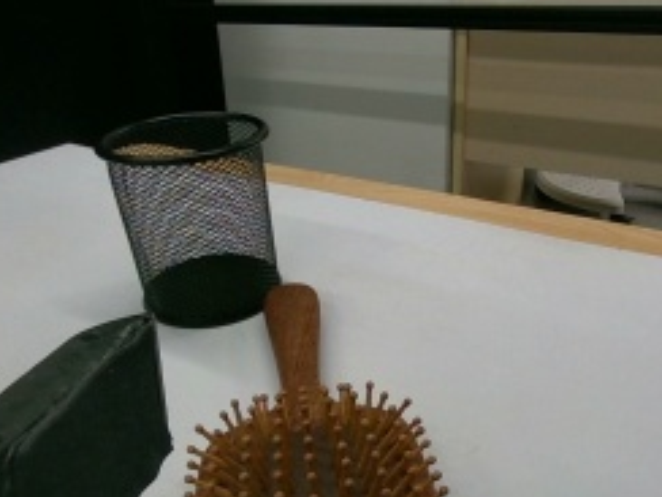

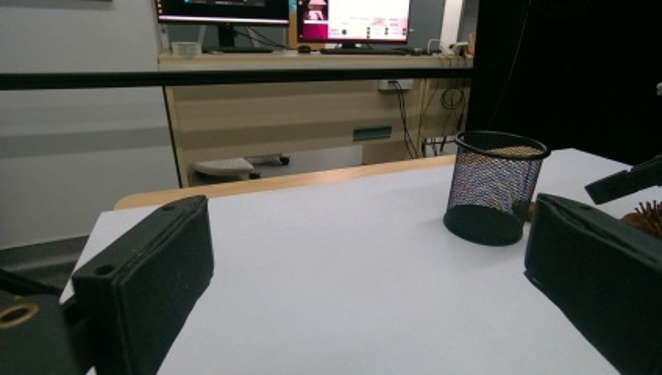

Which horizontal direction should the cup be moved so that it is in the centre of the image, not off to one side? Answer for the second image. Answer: left
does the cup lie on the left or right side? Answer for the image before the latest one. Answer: left
